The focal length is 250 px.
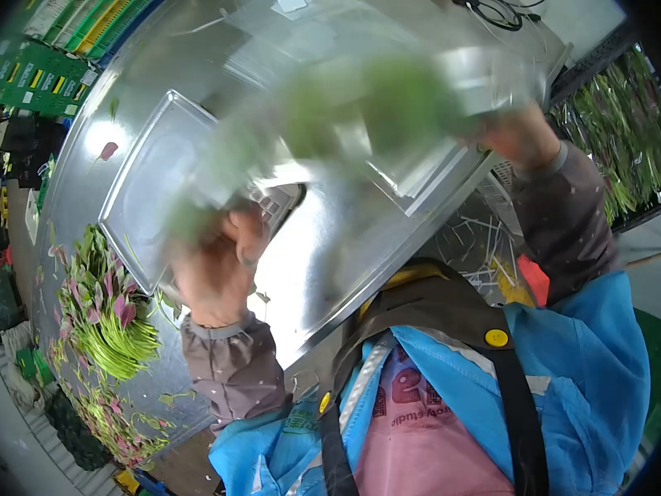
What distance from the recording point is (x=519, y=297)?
1147mm

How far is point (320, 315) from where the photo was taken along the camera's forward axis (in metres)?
0.482

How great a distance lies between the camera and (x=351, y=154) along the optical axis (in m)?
0.442

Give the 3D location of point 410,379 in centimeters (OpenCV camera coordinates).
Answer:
(7.3, 11.6, 19.8)

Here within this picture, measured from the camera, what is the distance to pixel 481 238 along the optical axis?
117.2 centimetres

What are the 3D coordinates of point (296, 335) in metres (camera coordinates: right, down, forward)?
(-0.067, 0.179, 0.493)

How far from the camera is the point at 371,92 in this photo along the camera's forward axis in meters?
0.412

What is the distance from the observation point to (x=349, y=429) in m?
0.175

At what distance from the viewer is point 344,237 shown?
0.468m

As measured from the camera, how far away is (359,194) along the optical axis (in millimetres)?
458

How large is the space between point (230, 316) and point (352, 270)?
300 mm

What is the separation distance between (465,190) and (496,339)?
302 millimetres

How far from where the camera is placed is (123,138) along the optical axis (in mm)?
493

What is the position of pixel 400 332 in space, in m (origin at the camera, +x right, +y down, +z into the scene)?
(0.071, 0.085, 0.240)
